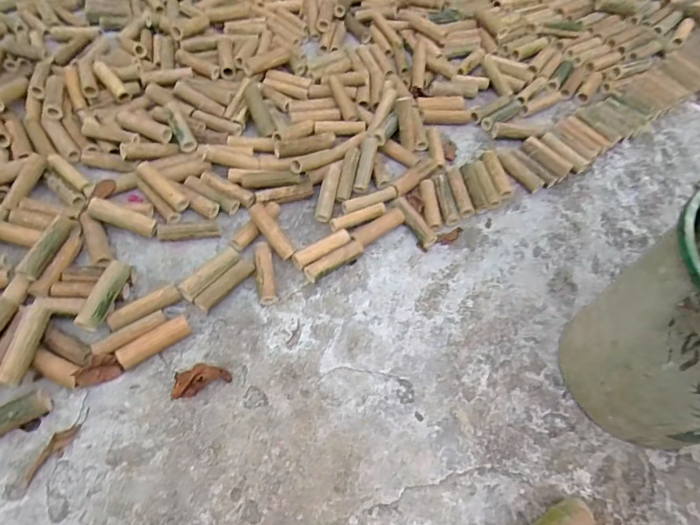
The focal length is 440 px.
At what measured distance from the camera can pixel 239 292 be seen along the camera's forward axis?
120.3 cm

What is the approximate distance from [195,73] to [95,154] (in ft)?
1.581

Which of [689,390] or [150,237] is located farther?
[150,237]

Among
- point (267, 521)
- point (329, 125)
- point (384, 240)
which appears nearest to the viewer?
point (267, 521)

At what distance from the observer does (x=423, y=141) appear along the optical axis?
1567mm

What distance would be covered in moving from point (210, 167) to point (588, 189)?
4.241 ft

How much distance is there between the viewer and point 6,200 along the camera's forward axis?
4.003 feet

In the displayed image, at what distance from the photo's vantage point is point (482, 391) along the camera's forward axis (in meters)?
1.142

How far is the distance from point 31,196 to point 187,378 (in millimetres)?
760

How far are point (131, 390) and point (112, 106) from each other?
40.17 inches

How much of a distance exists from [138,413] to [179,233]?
505 mm

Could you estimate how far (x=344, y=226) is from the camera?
1339 mm

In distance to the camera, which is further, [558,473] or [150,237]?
[150,237]

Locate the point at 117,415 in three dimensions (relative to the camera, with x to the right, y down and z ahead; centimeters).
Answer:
(-55.0, 36.2, 100.8)

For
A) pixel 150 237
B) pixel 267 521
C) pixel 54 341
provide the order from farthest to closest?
pixel 150 237 → pixel 54 341 → pixel 267 521

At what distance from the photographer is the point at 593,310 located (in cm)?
108.5

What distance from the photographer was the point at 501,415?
3.634 feet

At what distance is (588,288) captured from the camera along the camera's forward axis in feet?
4.373

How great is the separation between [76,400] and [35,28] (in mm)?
1552

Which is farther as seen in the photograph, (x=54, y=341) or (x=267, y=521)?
(x=54, y=341)

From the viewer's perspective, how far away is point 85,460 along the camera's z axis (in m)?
0.949

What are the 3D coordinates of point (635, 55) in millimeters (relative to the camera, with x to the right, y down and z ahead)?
(1268, -923, 1998)

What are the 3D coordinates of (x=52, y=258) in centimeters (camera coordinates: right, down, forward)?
(-79.6, -1.1, 113.1)
